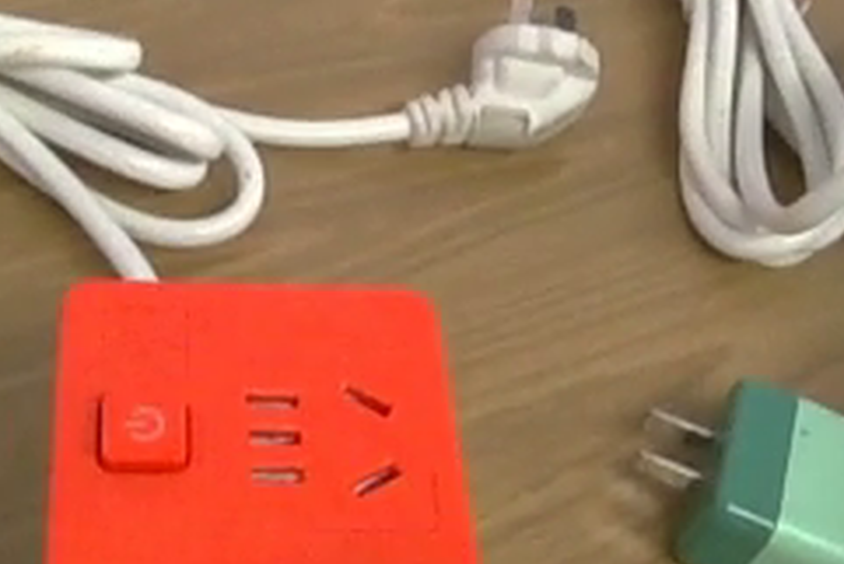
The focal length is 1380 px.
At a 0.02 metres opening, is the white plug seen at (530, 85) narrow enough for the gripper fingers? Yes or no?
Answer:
No
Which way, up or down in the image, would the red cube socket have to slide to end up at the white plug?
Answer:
up
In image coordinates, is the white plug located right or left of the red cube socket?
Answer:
right
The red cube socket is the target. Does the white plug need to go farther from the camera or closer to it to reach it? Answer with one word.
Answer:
closer
